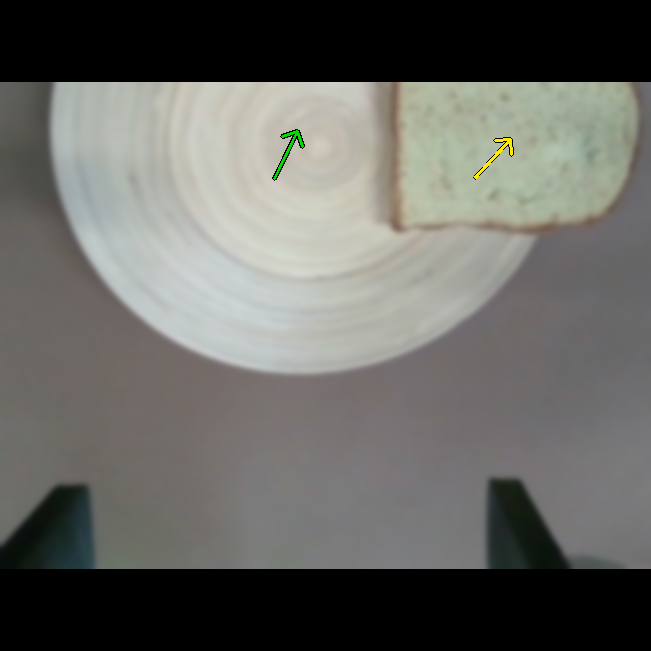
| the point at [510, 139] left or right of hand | Right |
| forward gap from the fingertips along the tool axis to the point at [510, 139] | 235 mm |
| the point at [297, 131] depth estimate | 409 mm |
